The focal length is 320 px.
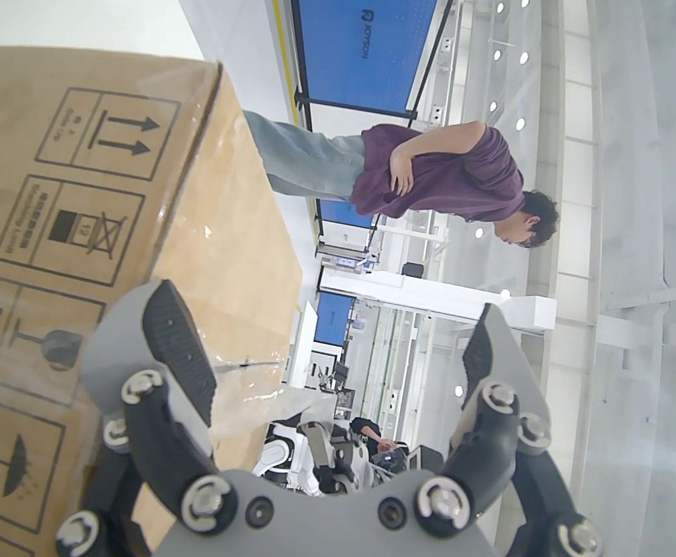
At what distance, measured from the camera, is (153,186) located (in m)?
0.115

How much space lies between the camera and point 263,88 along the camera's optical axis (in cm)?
220.9

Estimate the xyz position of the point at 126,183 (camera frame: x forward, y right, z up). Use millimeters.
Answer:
(115, -80, 36)

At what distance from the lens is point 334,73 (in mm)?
2687

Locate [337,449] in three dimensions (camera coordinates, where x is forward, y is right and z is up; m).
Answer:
(0.355, 0.000, -0.199)

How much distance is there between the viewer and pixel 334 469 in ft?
1.115

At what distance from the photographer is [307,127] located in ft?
11.226

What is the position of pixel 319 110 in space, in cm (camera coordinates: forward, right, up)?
(312.9, -18.3, 166.3)

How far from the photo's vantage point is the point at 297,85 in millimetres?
2895

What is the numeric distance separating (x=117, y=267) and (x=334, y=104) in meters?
3.352

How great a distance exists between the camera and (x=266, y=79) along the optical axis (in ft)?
7.280

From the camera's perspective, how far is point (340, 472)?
1.119 feet

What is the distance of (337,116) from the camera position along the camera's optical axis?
3.172 metres
